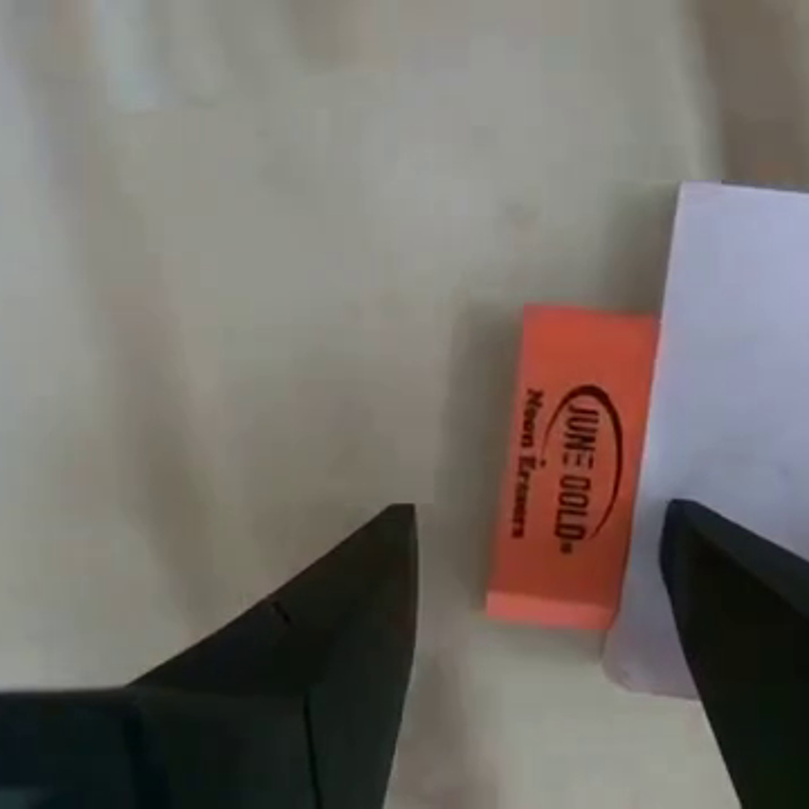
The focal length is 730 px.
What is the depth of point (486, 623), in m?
0.103
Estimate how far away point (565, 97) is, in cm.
9.1
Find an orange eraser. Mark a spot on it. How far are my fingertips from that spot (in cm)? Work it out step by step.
Where the fingertips would meet: at (554, 530), depth ≈ 10.9 cm
Orange eraser: at (587, 349), depth ≈ 9.4 cm
Ahead = object depth - fingertip depth = 9.4 - 10.9 = -1.5 cm
Right of the fingertips ≈ 0.3 cm
Down from the fingertips ≈ -2.6 cm
Straight-line distance = sqrt(ahead^2 + right^2 + down^2) = sqrt((-1.5)^2 + 0.3^2 + (-2.6)^2) = 3.0 cm
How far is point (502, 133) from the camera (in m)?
0.092
